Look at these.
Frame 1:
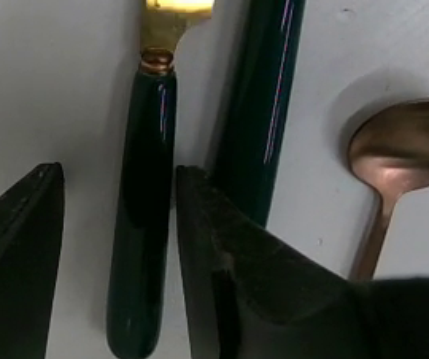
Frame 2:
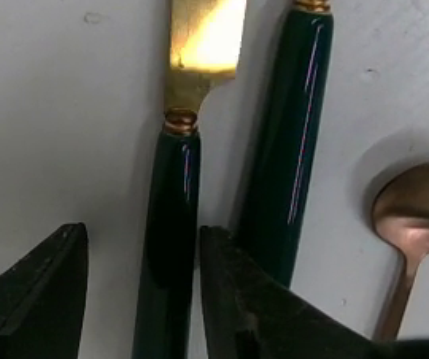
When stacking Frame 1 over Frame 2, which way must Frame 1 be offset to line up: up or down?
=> down
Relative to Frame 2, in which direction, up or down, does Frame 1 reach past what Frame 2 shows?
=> down
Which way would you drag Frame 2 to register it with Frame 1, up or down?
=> up
